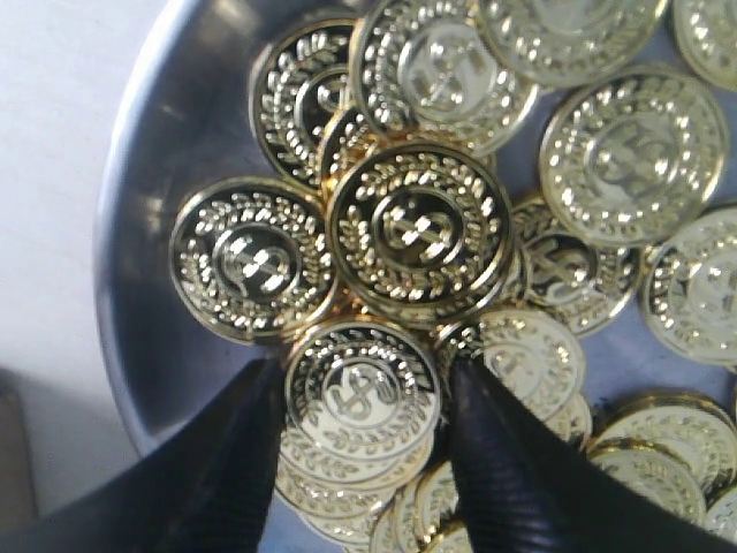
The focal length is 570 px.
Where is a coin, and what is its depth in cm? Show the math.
Location: (638, 138)
Opposite edges: (599, 83), (671, 234)
Apparent size = sqrt((671 - 599)^2 + (234 - 83)^2) = 167 px
Real size: about 3.3 cm
Depth = focal length * real size / apparent size = 570 * 3.3 / 167 = 11.3 cm
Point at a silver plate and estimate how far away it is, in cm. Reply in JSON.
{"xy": [182, 131], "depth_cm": 10.6}
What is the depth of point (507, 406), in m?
0.10
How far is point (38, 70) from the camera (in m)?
0.11
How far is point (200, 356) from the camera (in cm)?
12.4
